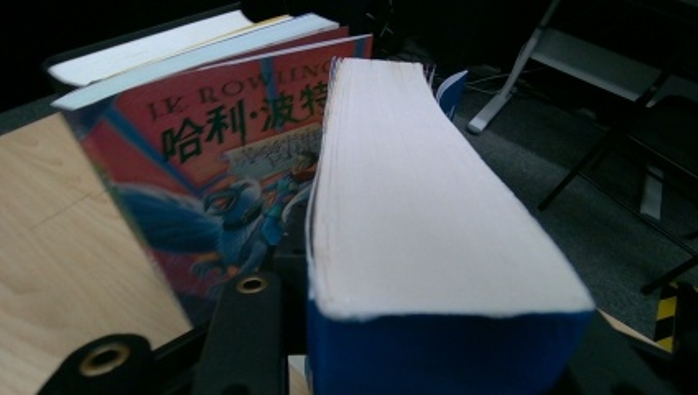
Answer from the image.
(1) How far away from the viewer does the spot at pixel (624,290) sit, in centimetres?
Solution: 118.8 centimetres
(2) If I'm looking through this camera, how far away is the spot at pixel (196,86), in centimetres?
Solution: 18.1 centimetres
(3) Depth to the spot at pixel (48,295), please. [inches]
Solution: 12.7 inches
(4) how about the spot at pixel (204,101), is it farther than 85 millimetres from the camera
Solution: yep
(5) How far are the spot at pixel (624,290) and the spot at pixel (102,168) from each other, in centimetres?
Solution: 149.6 centimetres
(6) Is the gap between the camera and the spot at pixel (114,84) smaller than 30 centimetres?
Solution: yep
